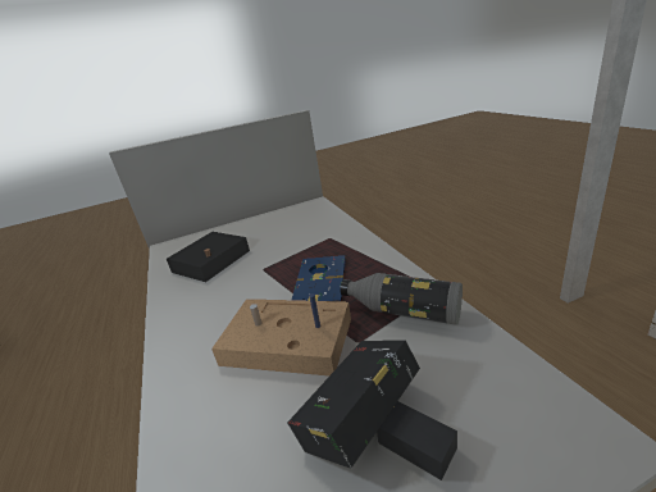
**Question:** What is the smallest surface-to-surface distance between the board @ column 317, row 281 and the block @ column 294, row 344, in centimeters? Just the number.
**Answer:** 2.5

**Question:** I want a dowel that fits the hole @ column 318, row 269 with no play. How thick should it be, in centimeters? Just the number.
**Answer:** 4.2

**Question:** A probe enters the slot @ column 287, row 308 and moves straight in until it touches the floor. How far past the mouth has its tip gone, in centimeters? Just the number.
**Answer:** 0.4

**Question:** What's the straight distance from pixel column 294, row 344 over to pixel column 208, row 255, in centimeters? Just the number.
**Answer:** 39.1

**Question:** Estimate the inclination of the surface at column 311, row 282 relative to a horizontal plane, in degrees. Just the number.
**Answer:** 0

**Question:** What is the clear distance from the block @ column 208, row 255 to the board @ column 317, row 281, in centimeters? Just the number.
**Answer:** 17.5

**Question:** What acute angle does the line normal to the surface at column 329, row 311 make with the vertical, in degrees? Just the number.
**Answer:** 1

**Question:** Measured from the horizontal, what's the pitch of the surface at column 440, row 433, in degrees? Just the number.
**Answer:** 0

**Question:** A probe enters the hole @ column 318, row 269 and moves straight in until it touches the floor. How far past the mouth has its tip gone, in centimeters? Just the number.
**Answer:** 1.0

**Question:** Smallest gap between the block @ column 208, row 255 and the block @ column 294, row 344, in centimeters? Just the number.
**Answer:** 19.4

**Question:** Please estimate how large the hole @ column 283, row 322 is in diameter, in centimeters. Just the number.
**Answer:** 2.5

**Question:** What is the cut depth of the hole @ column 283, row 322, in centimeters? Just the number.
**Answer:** 0.9

